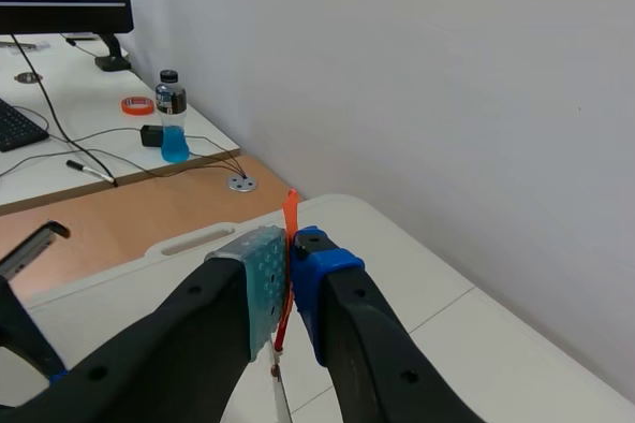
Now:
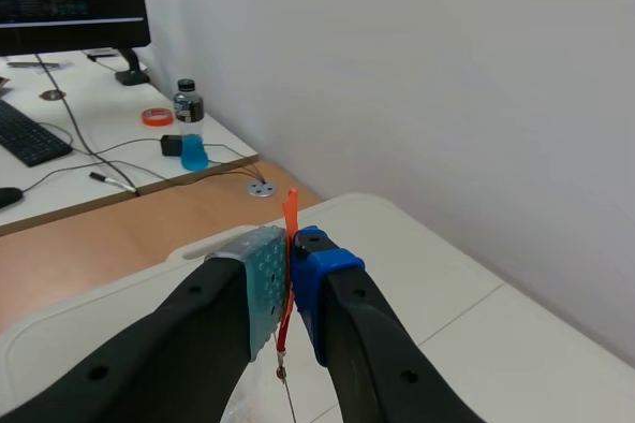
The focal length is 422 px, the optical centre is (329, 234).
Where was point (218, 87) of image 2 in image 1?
[201, 79]
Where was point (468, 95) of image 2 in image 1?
[448, 102]
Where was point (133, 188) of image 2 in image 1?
[111, 178]
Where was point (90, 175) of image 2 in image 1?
[67, 163]
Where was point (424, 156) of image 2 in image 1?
[403, 159]
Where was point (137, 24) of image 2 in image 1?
[120, 9]
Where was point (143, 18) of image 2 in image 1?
[125, 4]
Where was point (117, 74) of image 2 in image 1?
[97, 59]
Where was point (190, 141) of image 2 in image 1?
[171, 132]
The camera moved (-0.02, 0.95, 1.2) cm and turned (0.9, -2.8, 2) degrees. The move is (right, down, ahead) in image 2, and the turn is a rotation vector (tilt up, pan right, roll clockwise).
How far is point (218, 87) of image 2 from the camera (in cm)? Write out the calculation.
Match in image 1: (201, 79)
Lens distortion: small
Without the rotation = (201, 79) rotated by (-0.9, 2.8, -2) degrees = (219, 93)
Shift in y = 93 - 87 = 6 px, too small to triangulate
Depth by eye ≈ 124.4 cm
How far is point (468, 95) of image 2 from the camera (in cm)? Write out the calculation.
Match in image 1: (448, 102)
Lens distortion: small
Without the rotation = (448, 102) rotated by (-0.9, 2.8, -2) degrees = (465, 103)
Shift in y = 103 - 95 = 8 px, too small to triangulate
Depth by eye ≈ 65.5 cm
